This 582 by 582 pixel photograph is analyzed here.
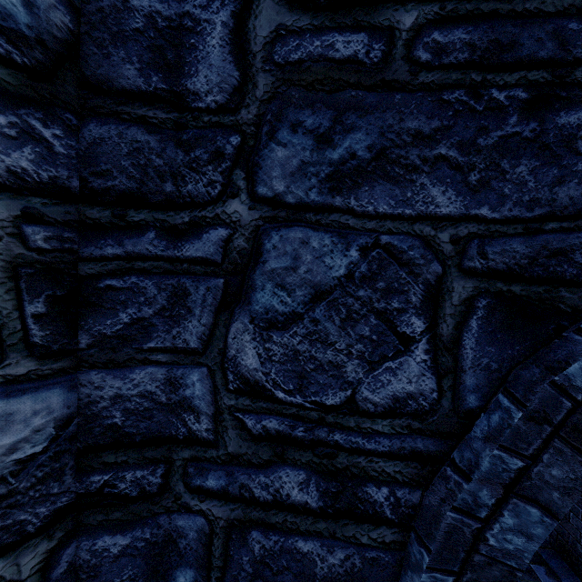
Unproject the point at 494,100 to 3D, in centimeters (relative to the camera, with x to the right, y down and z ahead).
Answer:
(67, -63, 96)

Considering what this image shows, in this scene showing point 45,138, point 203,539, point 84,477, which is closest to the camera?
point 45,138

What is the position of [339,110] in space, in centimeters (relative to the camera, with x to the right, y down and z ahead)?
(17, -63, 101)

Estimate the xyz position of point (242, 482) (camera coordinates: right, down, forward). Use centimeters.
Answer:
(-18, 72, 110)

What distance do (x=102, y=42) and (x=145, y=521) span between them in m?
1.72

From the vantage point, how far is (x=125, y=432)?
1.07 m

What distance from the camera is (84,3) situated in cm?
96

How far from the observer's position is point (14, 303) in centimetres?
85

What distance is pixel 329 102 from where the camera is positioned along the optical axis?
101cm

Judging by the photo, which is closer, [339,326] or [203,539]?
[339,326]

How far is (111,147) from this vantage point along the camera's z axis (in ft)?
3.30

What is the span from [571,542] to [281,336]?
5620mm

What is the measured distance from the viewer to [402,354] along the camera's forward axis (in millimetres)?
1025

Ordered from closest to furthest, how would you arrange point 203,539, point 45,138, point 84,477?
point 45,138
point 84,477
point 203,539

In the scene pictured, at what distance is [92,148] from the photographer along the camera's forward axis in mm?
991

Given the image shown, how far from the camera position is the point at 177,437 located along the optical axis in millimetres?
1116

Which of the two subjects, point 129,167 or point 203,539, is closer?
point 129,167

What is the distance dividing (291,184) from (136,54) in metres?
0.70

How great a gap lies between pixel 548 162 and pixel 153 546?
6.49 ft

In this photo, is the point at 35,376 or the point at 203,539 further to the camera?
the point at 203,539

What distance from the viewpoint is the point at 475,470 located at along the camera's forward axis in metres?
0.93

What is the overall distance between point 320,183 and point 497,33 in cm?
74

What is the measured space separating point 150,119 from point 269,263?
0.66 metres
